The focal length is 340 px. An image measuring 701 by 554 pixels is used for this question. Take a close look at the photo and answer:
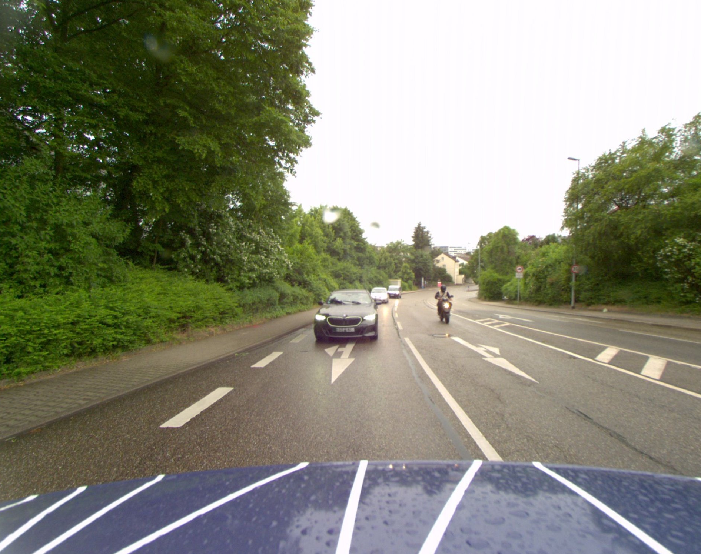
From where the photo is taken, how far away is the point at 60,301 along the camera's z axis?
22.0ft

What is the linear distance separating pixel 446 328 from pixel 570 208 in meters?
15.0

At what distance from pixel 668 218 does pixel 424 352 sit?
15.0m

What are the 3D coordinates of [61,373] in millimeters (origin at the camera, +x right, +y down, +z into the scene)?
(-5068, 1704, 6087)

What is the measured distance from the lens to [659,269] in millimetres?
16408

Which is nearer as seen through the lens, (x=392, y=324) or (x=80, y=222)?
(x=80, y=222)

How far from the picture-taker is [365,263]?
199 feet

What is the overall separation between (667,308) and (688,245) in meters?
3.13

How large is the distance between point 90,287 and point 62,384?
2109mm

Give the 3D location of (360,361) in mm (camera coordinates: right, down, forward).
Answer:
(244, 1930, 7559)

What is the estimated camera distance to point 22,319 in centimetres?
556

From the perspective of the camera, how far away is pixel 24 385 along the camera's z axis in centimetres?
555

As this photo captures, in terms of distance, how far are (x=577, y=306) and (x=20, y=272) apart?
27.1 meters

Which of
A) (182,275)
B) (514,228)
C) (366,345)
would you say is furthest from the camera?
(514,228)

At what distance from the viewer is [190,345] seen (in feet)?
30.1

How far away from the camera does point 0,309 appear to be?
5495 mm

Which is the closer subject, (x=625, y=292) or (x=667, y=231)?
(x=667, y=231)

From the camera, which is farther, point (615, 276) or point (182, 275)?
point (615, 276)

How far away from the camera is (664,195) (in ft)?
48.9

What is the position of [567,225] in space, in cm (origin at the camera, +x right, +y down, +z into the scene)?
(1375, -319, 2084)

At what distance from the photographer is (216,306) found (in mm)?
10802

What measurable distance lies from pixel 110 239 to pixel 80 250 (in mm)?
1166

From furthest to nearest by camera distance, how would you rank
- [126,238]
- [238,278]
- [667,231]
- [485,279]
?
[485,279]
[667,231]
[238,278]
[126,238]
